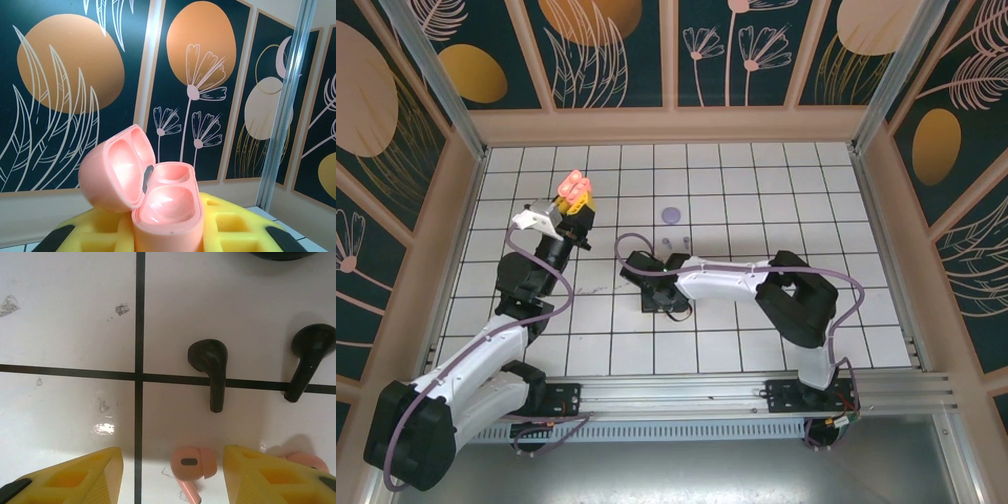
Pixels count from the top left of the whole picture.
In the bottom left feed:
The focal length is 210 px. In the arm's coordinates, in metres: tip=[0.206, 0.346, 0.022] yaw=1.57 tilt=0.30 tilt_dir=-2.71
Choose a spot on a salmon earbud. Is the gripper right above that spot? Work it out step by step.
Salmon earbud: pixel (190, 464)
Where the gripper would land: (173, 451)
Error right in the picture ≈ 0.008 m
Error up in the picture ≈ -0.003 m
Picture right, in the arm's axes = (cos(yaw), sin(yaw)) = (cos(1.57), sin(1.57)) = (0.001, 1.000)
Picture up, in the arm's axes = (-sin(yaw), cos(yaw)) = (-1.000, 0.001)
Move = error right * picture right + error up * picture up = 0.008 * (0.001, 1.000) + (-0.003) * (-1.000, 0.001) = (0.003, 0.008) m
Goal = tip + move = (0.206, 0.346) + (0.003, 0.008) = (0.209, 0.354) m
Distance to move = sqrt(0.003^2 + 0.008^2) = 0.009 m
Lined up (within 0.02 m)? 0.009 < 0.02, so yes
